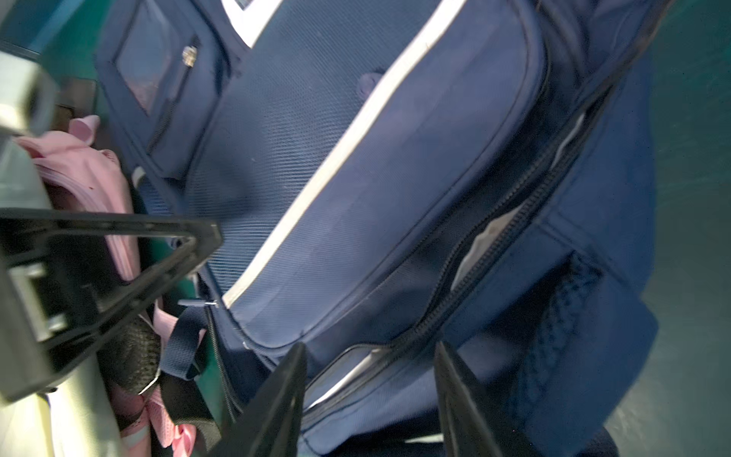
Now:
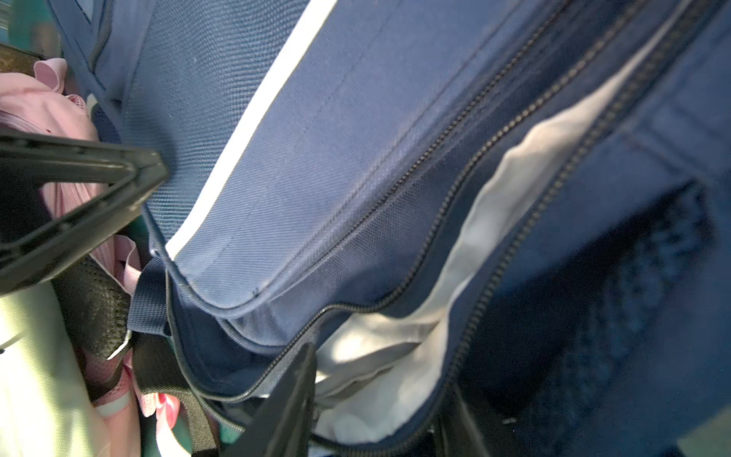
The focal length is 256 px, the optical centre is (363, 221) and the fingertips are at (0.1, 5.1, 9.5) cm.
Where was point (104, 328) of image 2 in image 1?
[138, 366]
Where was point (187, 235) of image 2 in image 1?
[241, 288]
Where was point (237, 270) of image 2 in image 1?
[284, 317]
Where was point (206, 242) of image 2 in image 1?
[257, 294]
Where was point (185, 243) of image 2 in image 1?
[240, 294]
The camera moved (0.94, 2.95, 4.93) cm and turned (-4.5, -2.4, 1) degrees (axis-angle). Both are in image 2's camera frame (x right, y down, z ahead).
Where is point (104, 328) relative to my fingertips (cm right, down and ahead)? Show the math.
Match in image 1: (138, 366)
Lens distortion: small
With the camera's turn undone = (138, 366) rotated by (4.5, 2.4, -1) degrees = (167, 340)
Parallax in x = 167 − 104 = 63 px
Pixels from centre = 167 − 363 = -196 px
Depth = (focal length × move right − pixels from centre × move ahead) / parallax = (256 × 0.94 − (-196) × 4.93) / 63 = (240.64 − (-966.28)) / 63 = 1206.92 / 63 = 19.2 cm
Right of the camera ≈ -19.5 cm
Down from the camera ≈ 7.5 cm
From the fingertips = (right, down, depth) − fingertips = (-19.5, 7.5, 19.2) − (0.1, 5.1, 9.5) = (-19.6, 2.4, 9.7) cm
Would the fingertips close on that exact spot? no
